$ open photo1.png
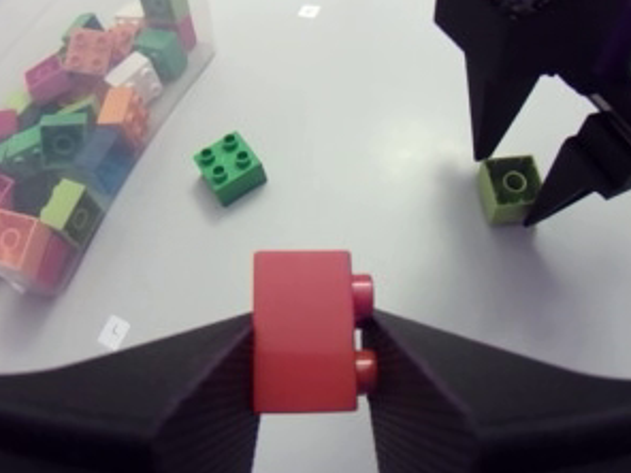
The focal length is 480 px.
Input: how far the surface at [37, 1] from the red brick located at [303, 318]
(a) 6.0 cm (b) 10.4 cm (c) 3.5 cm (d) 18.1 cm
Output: d
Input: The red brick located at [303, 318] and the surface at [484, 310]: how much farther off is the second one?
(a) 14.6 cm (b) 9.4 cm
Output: a
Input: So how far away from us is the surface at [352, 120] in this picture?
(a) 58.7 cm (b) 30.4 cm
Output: b
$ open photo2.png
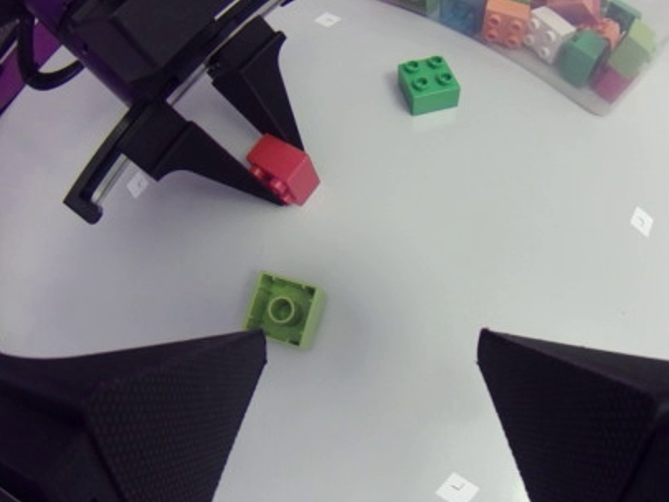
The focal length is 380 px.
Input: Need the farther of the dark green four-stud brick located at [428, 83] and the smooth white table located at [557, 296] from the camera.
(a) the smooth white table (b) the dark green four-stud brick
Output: b
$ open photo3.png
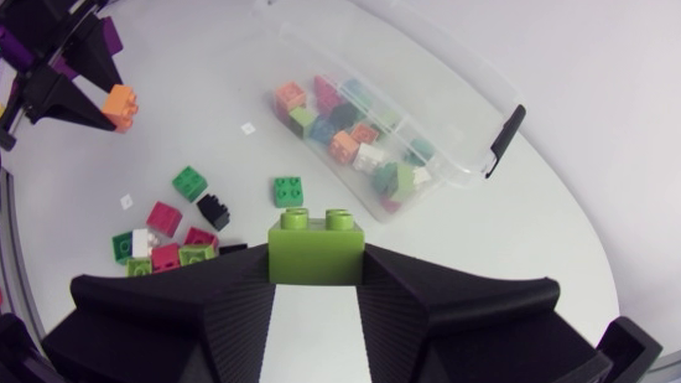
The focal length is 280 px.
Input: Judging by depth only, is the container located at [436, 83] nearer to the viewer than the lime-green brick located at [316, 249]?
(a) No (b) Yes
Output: a
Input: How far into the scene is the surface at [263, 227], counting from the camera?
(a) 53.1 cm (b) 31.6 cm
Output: b
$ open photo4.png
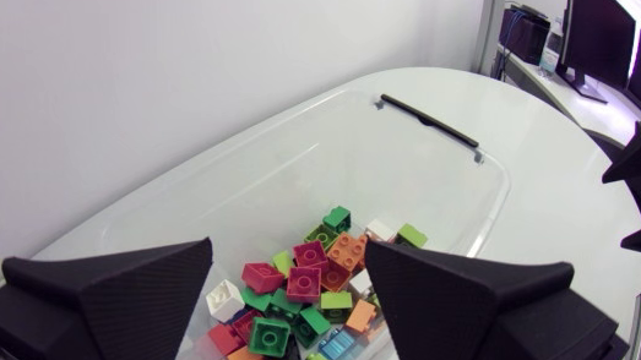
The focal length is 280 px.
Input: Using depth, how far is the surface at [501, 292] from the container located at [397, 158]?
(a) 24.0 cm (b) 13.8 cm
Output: a
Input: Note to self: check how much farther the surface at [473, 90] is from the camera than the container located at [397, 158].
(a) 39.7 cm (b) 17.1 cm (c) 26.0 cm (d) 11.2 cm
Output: a
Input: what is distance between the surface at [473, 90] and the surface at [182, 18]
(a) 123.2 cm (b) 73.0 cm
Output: b
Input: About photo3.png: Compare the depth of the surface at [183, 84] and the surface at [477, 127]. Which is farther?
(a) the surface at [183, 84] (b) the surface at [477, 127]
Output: a
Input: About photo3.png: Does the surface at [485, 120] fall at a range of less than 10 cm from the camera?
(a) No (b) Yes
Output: a
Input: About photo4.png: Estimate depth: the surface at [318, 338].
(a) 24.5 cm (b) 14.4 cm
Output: a
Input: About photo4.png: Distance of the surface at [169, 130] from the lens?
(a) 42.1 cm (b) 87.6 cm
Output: a
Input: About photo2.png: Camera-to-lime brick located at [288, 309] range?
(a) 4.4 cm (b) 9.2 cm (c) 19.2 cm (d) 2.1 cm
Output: c
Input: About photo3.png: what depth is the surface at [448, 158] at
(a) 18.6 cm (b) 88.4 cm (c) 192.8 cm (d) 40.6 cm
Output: a
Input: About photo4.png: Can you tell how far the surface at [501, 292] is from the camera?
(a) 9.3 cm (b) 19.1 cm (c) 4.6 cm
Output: c
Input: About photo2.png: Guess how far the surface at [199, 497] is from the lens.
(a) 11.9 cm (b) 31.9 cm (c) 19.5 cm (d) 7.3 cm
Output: d
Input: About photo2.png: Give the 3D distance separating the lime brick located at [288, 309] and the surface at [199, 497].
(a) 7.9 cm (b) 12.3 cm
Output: b
